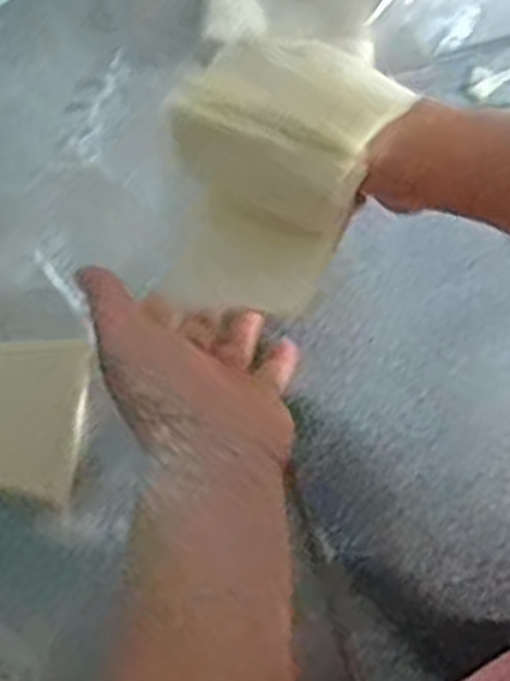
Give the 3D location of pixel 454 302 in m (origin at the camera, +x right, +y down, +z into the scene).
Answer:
(0.116, -0.023, 0.545)

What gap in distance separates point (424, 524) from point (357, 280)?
0.461 ft

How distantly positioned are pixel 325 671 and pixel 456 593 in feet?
0.267

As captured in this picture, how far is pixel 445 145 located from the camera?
0.378 metres

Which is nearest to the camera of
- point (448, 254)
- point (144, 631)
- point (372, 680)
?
point (144, 631)

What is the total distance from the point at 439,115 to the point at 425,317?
7.38 inches

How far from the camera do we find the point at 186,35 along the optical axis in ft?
1.903

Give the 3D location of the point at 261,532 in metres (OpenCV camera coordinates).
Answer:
(0.002, 0.072, 0.362)

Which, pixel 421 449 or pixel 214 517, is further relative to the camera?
pixel 421 449

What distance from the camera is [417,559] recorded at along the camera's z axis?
0.513m

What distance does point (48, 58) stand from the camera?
0.603 meters

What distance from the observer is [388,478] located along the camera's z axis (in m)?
0.524

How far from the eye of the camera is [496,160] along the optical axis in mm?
373

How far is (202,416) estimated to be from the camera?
1.226 feet

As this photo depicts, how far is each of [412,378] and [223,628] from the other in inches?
9.09

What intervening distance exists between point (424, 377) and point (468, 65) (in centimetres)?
20.9

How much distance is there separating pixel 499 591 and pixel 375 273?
185mm

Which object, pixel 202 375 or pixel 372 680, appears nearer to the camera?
pixel 202 375

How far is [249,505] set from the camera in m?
0.363

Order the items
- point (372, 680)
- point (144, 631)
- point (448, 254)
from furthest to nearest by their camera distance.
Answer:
point (448, 254)
point (372, 680)
point (144, 631)

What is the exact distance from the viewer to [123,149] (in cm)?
57.7

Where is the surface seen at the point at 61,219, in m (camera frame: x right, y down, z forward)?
(-0.121, -0.076, 0.571)

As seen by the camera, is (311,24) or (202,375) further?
(311,24)
